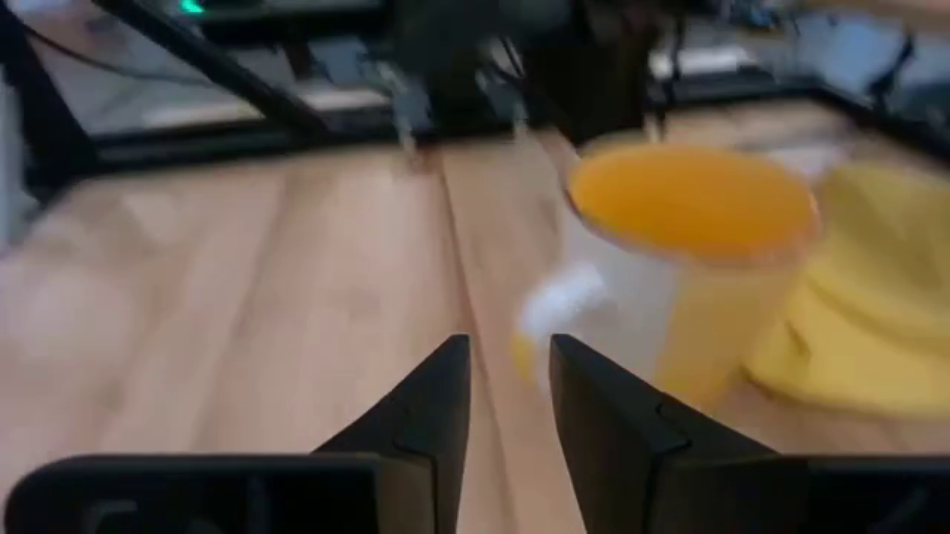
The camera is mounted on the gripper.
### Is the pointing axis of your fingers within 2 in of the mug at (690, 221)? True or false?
False.

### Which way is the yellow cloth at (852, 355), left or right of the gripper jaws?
Going by the photo, right.

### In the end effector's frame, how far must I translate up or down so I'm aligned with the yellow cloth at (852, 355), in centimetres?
You'd move 5.9 cm down.

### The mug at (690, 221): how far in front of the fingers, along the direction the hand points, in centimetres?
10.2 cm or so.

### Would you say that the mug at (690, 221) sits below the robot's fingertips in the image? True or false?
False.

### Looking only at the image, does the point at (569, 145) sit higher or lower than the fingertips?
In the image, the point at (569, 145) appears higher than the fingertips.

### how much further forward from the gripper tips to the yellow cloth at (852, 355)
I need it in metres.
0.099 m in the pointing direction.

